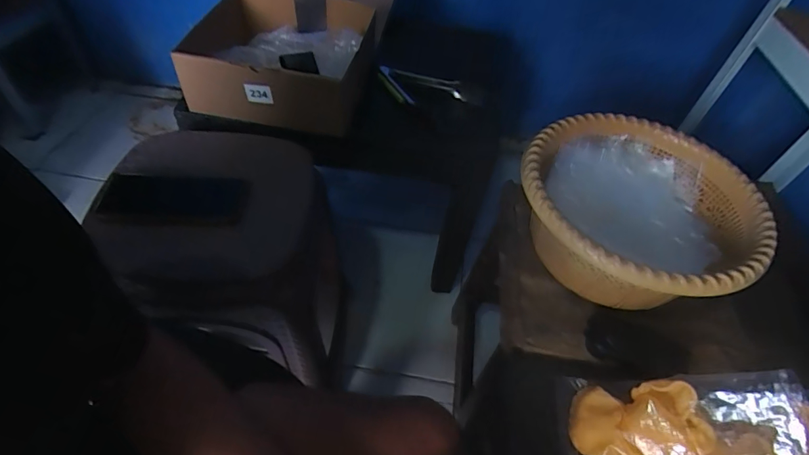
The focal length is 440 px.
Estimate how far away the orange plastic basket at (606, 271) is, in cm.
53.3
